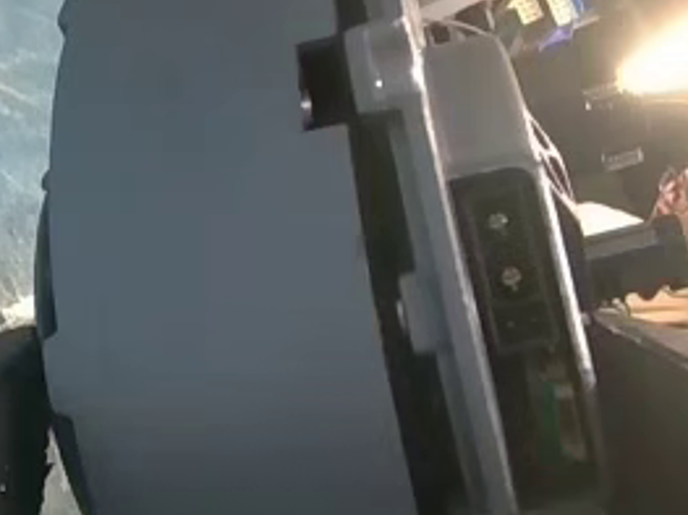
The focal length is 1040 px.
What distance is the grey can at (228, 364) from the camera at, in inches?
The grey can at (228, 364) sits about 3.3 in away.
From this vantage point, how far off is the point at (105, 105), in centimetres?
9.4 cm or so.
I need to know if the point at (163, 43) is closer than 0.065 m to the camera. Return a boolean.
False
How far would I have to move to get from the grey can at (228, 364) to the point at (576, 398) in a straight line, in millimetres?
About 30 mm.
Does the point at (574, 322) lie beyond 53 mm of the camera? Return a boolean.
True
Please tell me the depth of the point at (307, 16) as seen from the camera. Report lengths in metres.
About 0.094 m.
